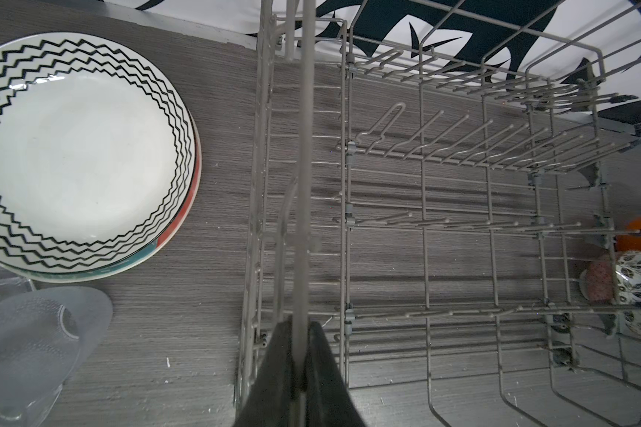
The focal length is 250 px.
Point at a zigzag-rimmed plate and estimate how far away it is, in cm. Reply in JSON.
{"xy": [59, 153], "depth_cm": 24.8}
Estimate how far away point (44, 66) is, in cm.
23.3
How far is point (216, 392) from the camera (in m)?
0.275
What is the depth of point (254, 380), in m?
0.062
